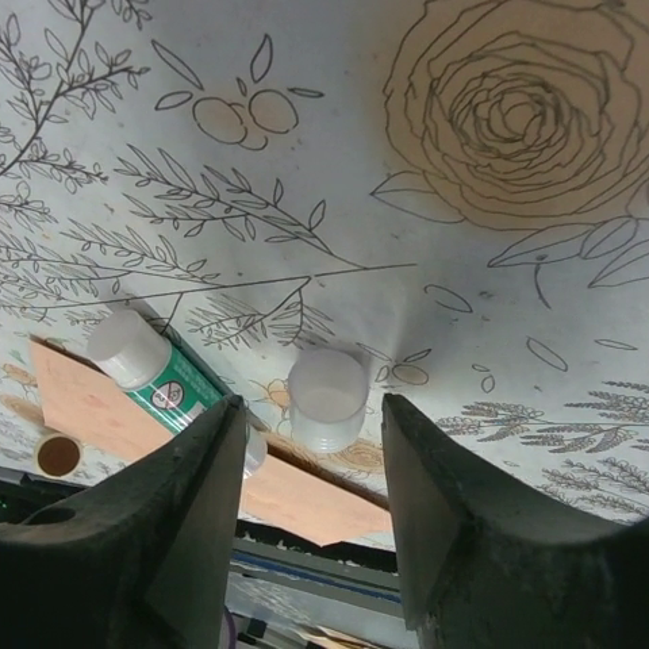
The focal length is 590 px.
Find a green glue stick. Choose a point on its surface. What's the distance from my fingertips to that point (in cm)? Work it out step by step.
Where the fingertips would meet: pixel (312, 403), depth ≈ 14.9 cm
Green glue stick: pixel (131, 352), depth ≈ 15.6 cm
Ahead = object depth − fingertip depth = 15.6 − 14.9 = 0.7 cm
Right of the fingertips ≈ -4.8 cm
Down from the fingertips ≈ -1.3 cm
Distance = √(ahead² + right² + down²) = √(0.7² + (-4.8)² + (-1.3)²) = 5.0 cm
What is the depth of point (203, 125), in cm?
9.9
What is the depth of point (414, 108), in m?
0.084
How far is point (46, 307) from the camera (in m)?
0.183
